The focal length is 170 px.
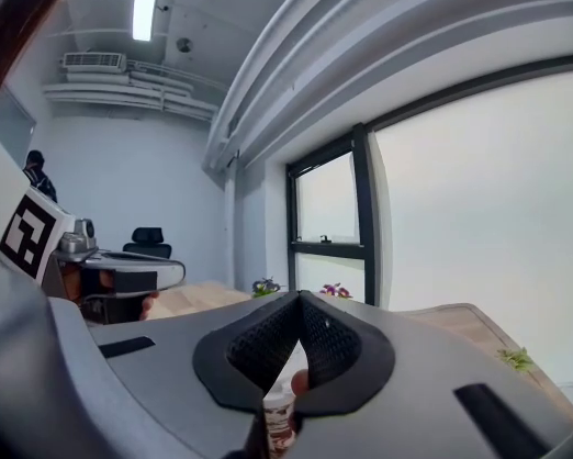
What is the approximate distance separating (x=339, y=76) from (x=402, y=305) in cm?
150.2

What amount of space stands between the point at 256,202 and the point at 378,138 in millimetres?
1352

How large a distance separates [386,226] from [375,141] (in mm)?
589

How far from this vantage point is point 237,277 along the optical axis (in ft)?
7.110

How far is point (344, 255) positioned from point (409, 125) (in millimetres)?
992

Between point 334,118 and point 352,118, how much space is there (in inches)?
5.10

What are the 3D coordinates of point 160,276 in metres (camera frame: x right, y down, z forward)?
(-0.120, 0.046, 0.139)

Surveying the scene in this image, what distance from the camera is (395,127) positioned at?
0.813 meters

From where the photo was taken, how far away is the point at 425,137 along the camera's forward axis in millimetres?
672

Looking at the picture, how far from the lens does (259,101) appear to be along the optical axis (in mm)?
1007

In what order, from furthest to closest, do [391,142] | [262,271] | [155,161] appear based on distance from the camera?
[155,161]
[262,271]
[391,142]

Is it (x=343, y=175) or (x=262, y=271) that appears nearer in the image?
(x=343, y=175)

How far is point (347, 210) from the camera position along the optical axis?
1.198 m

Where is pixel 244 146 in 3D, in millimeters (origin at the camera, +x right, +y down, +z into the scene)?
(-522, -986, 1825)

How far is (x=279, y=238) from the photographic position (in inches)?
66.64

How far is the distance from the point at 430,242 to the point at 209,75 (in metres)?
3.156

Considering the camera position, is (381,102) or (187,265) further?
(187,265)

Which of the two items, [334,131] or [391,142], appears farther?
[334,131]

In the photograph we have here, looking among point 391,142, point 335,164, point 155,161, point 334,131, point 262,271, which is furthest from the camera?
point 155,161

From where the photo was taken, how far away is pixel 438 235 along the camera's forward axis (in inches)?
26.90

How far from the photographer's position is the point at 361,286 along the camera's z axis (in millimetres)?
1092

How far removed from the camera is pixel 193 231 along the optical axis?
87.66 inches

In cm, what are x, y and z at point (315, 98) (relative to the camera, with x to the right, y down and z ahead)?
(19.5, -93.2, 95.8)
